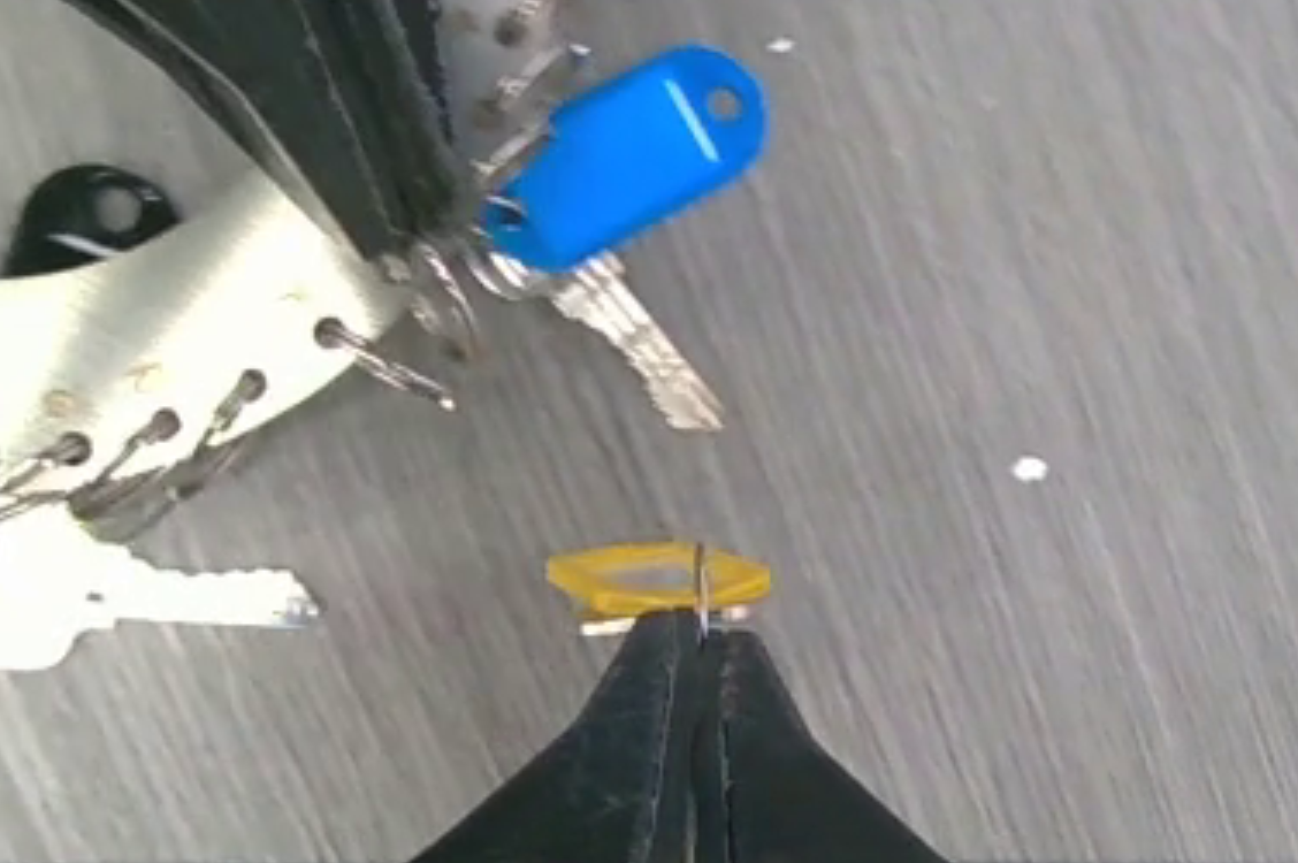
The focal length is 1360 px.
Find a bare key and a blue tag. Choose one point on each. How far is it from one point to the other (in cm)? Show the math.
Bare key: pixel (588, 295), depth: about 20.8 cm
Blue tag: pixel (671, 129), depth: about 20.5 cm
Difference across the image: about 2.8 cm
Depth difference = 20.8 - 20.5 = 0.3 cm
Straight-line distance = sqrt(difference across the image^2 + depth difference^2) = sqrt(2.8^2 + 0.3^2) = 2.8 cm
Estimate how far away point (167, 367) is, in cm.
17.4
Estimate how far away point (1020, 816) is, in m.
0.228
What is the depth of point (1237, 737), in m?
0.238
